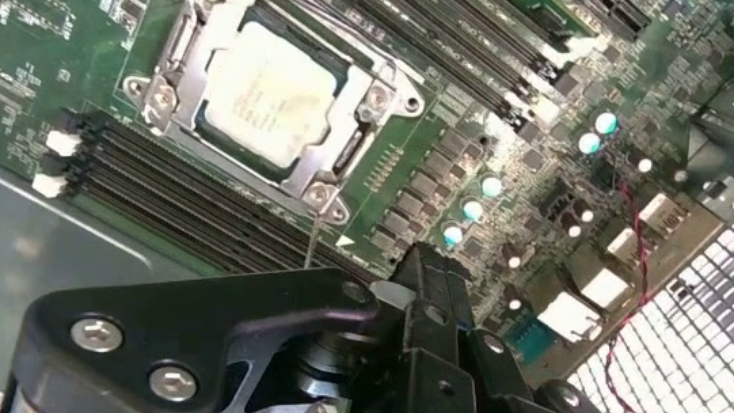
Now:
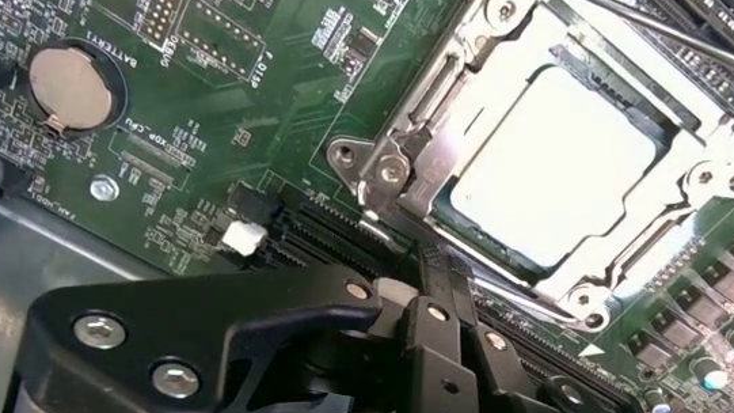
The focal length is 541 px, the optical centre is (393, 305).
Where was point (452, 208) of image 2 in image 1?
[208, 124]
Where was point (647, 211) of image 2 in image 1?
[347, 125]
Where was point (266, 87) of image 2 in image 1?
[74, 39]
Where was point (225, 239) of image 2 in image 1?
[48, 144]
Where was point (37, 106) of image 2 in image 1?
out of view
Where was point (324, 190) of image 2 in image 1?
[127, 115]
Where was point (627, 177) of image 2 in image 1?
[323, 99]
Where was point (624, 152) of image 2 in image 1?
[316, 81]
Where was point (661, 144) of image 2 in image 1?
[342, 76]
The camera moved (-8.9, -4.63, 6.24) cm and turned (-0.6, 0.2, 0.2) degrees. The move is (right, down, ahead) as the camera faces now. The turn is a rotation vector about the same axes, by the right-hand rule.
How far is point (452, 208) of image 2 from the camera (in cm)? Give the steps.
In image 1: (208, 124)
Lens distortion: small
Corrected for the turn = (208, 124) rotated by (0.6, -0.2, -0.2) degrees = (205, 118)
Parallax in x = 205 − 452 = -247 px
Pixels from centre = 205 − 393 = -188 px
Depth = (focal length × move right − pixels from centre × move ahead) ÷ parallax = (541 × (-8.9) − (-188) × 6.24) ÷ (-247) = (-4814.9 − (-1173.12)) ÷ (-247) = -3641.78 ÷ (-247) = 14.7 cm
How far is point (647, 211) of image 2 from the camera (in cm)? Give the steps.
In image 1: (347, 125)
Lens distortion: small
Corrected for the turn = (347, 125) rotated by (0.6, -0.2, -0.2) degrees = (344, 119)
Parallax in x = 344 − 647 = -303 px
Pixels from centre = 344 − 393 = -49 px
Depth = (focal length × move right − pixels from centre × move ahead) ÷ parallax = (541 × (-8.9) − (-49) × 6.24) ÷ (-303) = (-4814.9 − (-305.76)) ÷ (-303) = -4509.14 ÷ (-303) = 14.9 cm
